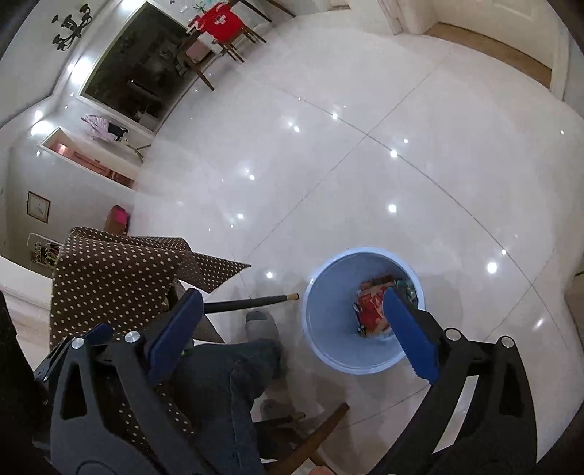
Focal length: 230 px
Input: Can you tell how far pixel [238, 409] is from the camera?
Output: Approx. 10.2 in
Input: How far from the camera would you say pixel [272, 106] is?
Output: Approx. 51.9 in
Input: What distance is pixel [263, 105] from the camera at?
Output: Approx. 54.9 in
